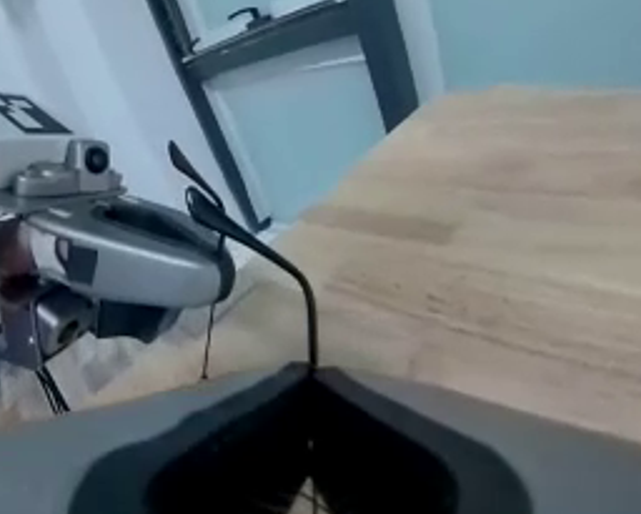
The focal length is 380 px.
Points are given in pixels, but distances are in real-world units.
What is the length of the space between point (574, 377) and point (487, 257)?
0.351 feet

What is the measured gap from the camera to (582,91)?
411mm

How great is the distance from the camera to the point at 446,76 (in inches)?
36.26

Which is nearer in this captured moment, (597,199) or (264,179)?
(597,199)

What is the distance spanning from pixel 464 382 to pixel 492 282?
0.075 m

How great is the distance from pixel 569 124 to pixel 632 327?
0.276 metres

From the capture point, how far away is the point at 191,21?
1.363 meters

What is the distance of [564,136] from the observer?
0.344 m

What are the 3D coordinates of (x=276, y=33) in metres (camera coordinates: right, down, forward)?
(-0.138, -0.715, 1.076)

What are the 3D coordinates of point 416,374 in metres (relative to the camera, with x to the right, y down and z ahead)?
(0.054, 0.067, 0.211)

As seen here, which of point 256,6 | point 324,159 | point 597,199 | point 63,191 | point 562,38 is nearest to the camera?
point 63,191

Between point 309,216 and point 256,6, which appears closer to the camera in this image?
point 309,216

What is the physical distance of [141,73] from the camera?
1.367 metres

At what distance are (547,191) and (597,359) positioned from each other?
0.536ft

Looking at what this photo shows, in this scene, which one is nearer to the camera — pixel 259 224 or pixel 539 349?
pixel 539 349

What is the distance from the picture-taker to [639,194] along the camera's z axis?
24.3 cm

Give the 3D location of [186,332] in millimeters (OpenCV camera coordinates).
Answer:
(-109, 64, 304)

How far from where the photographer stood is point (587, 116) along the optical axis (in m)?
0.359

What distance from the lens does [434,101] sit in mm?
552

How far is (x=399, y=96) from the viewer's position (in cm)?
93.1

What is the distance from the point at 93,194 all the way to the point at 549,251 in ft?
0.991

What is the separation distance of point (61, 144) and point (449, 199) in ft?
1.012

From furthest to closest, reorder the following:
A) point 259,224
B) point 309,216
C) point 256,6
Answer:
point 259,224, point 256,6, point 309,216
